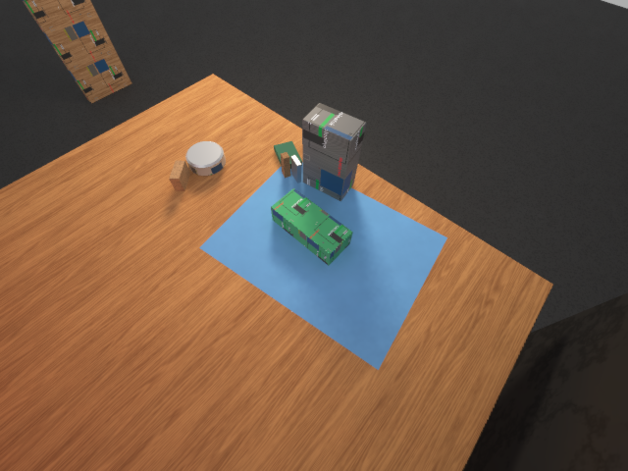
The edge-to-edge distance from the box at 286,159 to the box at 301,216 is 7.3 cm.
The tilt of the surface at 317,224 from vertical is 90°.
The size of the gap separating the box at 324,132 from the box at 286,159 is 3.3 cm.
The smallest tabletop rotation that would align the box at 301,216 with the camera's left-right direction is 42°.
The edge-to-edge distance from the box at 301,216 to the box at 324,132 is 5.7 cm.
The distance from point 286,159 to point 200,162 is 19.5 cm.
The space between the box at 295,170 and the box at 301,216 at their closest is 5.3 cm.
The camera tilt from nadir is 31°.
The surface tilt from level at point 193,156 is 1°.
